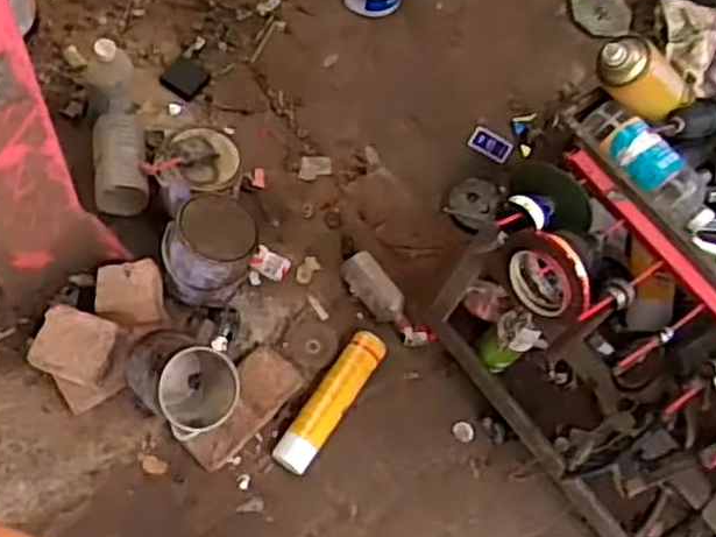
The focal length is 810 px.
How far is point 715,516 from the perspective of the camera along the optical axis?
105.7cm

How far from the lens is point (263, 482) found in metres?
1.44

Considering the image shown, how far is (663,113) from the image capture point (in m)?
0.90

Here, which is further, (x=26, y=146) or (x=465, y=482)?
(x=465, y=482)

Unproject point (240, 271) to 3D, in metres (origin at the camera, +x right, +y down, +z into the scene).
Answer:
(-0.212, 0.006, 1.443)

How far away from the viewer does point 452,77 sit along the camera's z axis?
6.051 ft

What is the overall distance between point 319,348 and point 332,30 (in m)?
0.75

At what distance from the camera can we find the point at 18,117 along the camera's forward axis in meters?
1.04

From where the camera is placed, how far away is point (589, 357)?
3.700 feet

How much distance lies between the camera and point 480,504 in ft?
4.83

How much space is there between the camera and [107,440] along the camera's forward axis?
141.9cm

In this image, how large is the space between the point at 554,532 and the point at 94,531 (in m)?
0.79

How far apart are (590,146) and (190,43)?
3.670 ft

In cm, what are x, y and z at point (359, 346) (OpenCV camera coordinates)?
(-0.1, 14.4, 151.5)

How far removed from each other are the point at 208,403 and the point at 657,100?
88.0cm

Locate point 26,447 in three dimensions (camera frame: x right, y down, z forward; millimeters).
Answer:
(-581, 313, 1387)

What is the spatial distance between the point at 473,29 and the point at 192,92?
65.8 cm

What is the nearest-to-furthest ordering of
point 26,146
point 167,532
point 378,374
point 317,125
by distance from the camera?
point 26,146 < point 167,532 < point 378,374 < point 317,125

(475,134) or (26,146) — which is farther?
(475,134)

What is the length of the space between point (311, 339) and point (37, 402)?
0.51 meters

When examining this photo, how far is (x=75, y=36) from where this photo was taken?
1.72 meters

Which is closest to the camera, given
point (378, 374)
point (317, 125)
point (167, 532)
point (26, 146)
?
point (26, 146)

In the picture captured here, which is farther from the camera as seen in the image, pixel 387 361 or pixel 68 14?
pixel 68 14
